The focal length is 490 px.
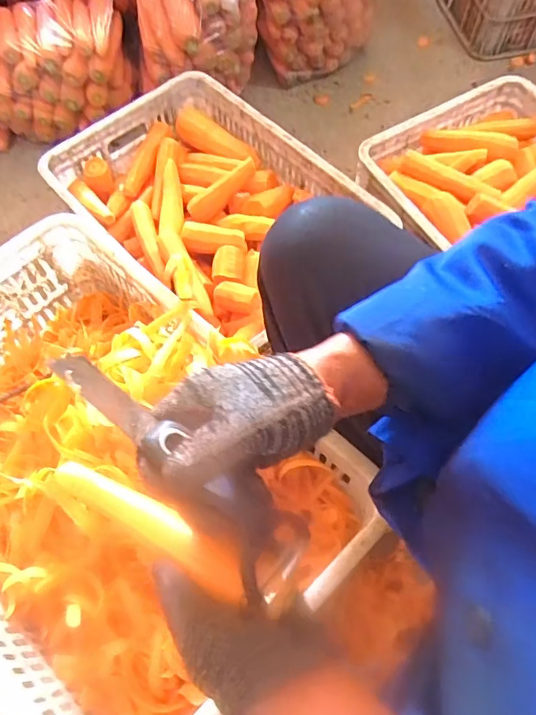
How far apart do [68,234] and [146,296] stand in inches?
6.47

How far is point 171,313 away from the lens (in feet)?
2.036

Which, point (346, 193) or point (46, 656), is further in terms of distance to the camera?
point (346, 193)

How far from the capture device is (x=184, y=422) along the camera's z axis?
0.299m

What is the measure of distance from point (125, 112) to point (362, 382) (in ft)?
2.607

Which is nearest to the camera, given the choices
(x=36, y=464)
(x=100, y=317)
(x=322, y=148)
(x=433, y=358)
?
(x=433, y=358)

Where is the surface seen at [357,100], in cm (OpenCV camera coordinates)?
(22.4, -65.1, 132.4)

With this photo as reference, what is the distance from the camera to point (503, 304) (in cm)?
33.1

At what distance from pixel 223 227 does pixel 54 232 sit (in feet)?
0.851

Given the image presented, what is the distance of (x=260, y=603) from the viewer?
0.288m

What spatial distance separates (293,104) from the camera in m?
1.320

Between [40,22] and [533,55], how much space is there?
121.1 cm

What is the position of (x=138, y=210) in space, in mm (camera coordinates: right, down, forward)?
(-223, -249, 853)

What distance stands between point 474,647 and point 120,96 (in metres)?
1.325

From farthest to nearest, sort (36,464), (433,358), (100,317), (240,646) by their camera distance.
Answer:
(100,317)
(36,464)
(433,358)
(240,646)

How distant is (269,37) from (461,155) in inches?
27.30

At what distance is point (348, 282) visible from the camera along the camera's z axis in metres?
0.466

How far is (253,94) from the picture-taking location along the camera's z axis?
4.468ft

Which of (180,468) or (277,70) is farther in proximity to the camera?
(277,70)

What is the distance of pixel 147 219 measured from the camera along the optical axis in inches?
32.77

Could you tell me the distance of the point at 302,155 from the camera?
830 mm

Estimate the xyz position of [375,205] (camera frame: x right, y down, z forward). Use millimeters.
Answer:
(160, -227, 774)

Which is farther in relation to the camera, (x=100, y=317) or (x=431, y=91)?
(x=431, y=91)
